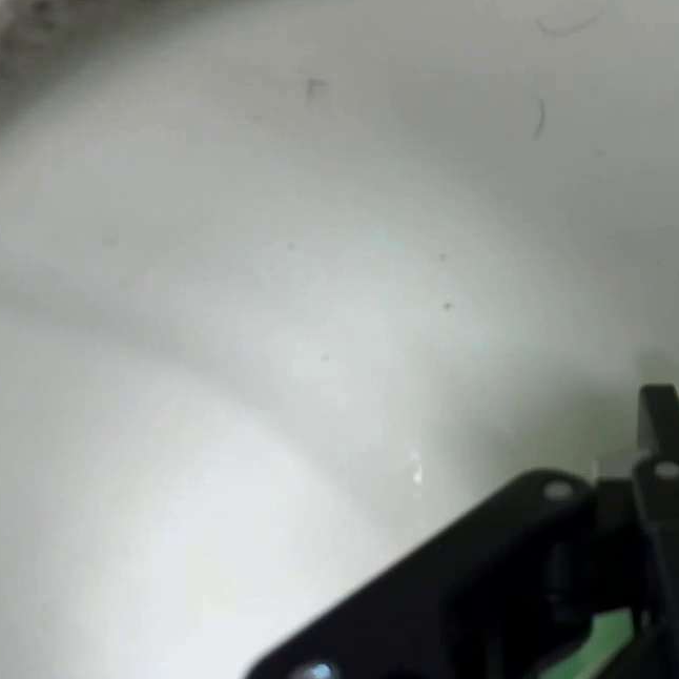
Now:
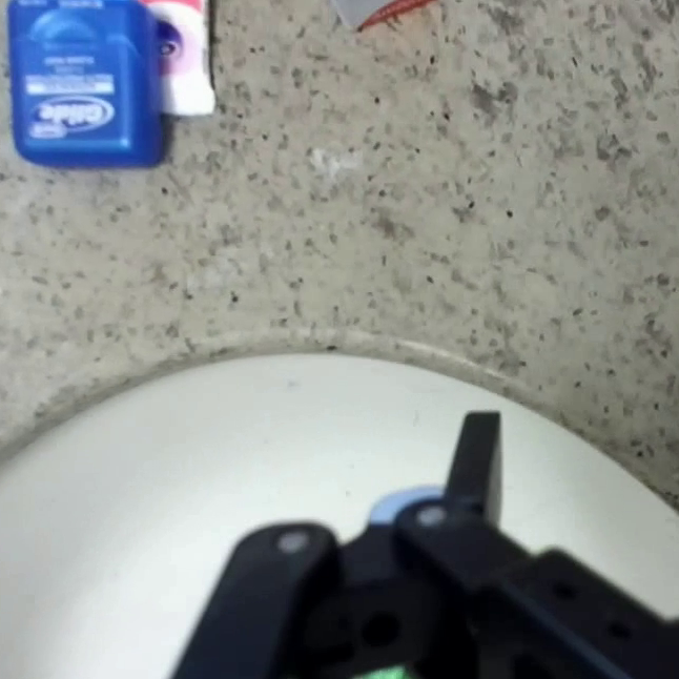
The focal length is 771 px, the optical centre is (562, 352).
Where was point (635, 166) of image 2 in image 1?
out of view
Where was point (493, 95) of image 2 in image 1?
out of view
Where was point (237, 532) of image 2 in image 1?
[365, 331]
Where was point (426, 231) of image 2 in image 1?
out of view
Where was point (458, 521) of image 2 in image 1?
on the gripper
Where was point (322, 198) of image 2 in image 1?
out of view
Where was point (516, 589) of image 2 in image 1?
on the gripper
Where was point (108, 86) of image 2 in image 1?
out of view
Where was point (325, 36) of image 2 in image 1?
out of view
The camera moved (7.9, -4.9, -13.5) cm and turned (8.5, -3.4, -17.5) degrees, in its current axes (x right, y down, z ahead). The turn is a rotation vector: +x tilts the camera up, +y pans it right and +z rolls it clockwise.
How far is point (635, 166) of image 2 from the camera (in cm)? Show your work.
In image 1: out of view, so can't triangulate
Depth by eye ≈ 25.6 cm
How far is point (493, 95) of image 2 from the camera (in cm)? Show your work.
In image 1: out of view, so can't triangulate
Depth by eye ≈ 25.7 cm
